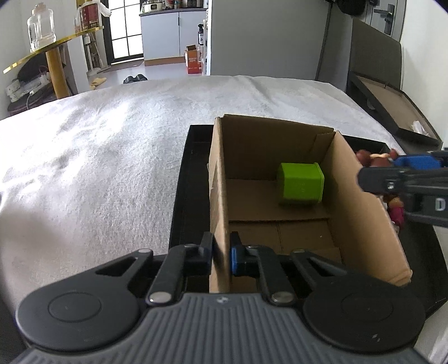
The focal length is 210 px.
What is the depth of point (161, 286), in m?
0.06
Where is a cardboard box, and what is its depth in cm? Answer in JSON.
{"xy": [361, 213], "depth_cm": 16.0}
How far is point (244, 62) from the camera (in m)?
1.30
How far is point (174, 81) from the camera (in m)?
0.56
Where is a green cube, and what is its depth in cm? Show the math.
Pixel: (301, 185)
Edges: (300, 163), (300, 204)
Size in pixels = 204 - 163 = 41 px
Physical size ≈ 4.4 cm
Distance from the camera = focal length × physical size / size in pixels = 210 × 4.4 / 41 = 22.5 cm
